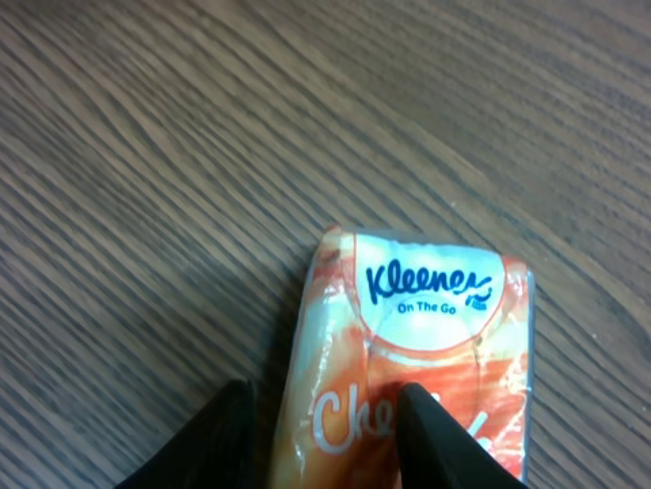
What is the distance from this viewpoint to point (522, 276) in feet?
0.335

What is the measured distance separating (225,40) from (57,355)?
0.334 feet

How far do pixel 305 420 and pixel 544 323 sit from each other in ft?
0.257

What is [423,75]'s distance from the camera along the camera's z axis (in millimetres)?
145

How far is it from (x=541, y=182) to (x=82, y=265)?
0.449 ft

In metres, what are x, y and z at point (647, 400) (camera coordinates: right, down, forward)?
(0.092, 0.044, 0.124)

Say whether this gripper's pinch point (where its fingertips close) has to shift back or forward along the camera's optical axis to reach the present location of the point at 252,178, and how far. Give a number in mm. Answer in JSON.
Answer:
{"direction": "forward", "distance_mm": 30}

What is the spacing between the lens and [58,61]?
0.416ft

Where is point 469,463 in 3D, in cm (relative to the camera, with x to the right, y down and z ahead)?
(2.0, 3.0, 6.0)

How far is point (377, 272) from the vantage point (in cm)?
9.7

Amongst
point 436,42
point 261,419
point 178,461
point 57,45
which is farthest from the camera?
point 436,42

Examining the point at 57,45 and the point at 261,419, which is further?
the point at 57,45

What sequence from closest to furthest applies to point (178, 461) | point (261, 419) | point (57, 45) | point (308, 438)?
point (178, 461) < point (308, 438) < point (261, 419) < point (57, 45)

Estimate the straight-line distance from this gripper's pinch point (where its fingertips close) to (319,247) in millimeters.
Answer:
34

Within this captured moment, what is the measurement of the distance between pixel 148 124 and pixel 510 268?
104mm

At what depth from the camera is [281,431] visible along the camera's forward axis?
89mm

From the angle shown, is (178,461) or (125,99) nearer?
(178,461)

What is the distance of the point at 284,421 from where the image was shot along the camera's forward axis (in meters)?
0.089

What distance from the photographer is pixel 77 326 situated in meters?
0.107

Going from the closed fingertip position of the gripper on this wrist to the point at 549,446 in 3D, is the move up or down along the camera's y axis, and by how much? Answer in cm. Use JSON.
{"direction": "down", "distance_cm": 1.9}

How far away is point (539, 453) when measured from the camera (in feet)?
0.378

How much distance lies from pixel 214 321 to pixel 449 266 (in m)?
0.060

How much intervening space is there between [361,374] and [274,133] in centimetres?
7.5

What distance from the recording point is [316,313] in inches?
3.70

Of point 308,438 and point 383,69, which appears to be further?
point 383,69

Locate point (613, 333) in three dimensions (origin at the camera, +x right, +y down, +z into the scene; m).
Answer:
(0.085, 0.026, 0.128)

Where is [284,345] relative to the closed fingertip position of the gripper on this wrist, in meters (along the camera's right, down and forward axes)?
(-0.011, -0.009, 0.018)
